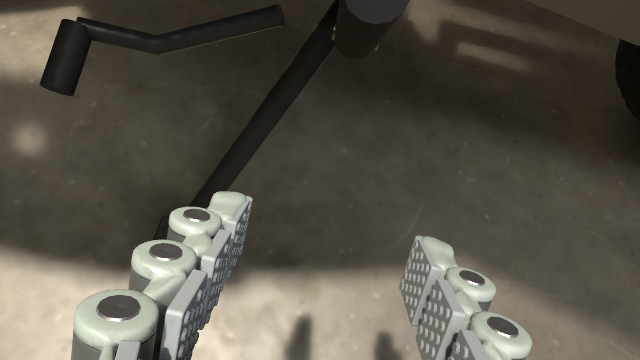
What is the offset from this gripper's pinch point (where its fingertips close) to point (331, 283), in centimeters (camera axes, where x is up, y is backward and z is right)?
(-8.0, -32.9, 1.0)

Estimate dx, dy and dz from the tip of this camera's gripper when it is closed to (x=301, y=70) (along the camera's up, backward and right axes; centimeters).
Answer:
(11.5, -21.6, -1.7)

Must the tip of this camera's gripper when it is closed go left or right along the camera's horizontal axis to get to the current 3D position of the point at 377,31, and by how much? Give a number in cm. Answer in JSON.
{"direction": "right", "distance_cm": 2.3}

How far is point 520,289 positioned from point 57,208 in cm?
50.1

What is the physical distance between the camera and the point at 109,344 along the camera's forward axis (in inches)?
3.11

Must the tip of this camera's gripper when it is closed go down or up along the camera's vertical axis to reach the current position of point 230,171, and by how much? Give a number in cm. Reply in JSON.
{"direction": "up", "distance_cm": 3.6}

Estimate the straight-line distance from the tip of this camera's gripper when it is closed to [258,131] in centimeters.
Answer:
26.0

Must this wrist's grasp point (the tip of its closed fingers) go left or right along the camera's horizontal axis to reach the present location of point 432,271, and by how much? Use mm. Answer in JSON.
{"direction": "right", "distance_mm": 32}

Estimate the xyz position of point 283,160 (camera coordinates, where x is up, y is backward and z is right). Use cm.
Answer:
(2.3, -52.8, -4.2)

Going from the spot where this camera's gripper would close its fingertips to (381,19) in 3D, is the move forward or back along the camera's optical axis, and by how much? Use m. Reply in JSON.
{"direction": "forward", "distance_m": 0.035}

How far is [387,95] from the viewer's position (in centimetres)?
58.7

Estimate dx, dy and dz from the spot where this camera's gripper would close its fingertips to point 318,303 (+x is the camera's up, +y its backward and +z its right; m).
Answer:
(-0.098, -0.319, -0.004)

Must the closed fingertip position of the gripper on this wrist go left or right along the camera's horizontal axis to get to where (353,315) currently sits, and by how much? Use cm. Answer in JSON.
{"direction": "right", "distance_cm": 3.2}

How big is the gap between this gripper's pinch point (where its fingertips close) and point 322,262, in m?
0.343

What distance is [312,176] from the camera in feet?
1.721

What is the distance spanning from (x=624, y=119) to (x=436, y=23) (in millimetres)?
289

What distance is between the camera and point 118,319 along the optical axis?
0.273 feet

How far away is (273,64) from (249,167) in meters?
0.150

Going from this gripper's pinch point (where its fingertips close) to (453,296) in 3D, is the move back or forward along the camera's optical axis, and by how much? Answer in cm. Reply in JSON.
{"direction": "back", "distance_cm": 2.2}

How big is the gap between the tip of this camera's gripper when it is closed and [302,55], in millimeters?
248
